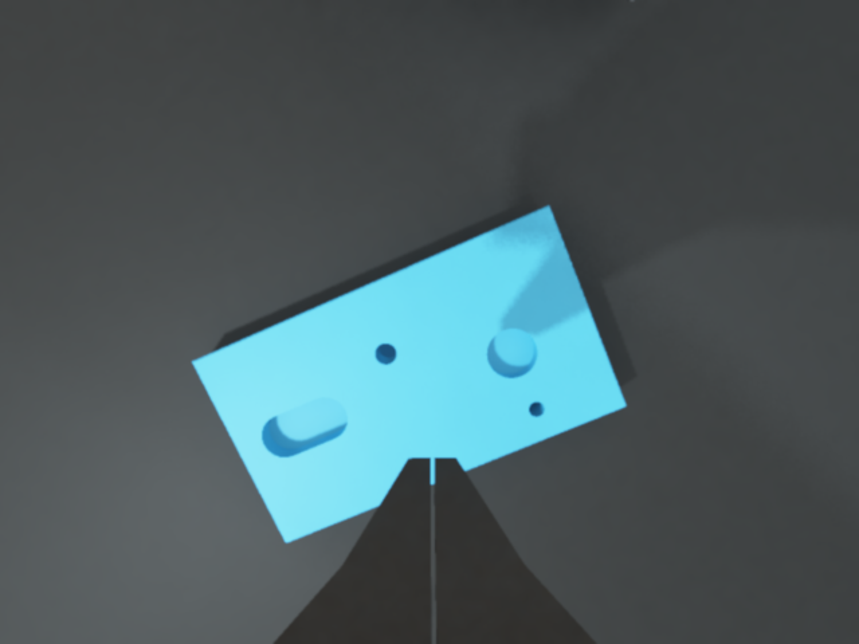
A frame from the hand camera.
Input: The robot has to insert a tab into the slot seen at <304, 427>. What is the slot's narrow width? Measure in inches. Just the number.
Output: 0.6
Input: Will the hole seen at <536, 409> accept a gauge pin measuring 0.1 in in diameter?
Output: Yes
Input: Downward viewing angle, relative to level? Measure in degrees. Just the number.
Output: 82
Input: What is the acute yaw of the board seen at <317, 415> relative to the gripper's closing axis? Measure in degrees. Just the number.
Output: 23
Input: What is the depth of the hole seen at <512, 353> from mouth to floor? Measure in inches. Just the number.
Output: 0.2
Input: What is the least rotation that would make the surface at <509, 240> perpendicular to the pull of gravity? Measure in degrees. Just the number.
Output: 0
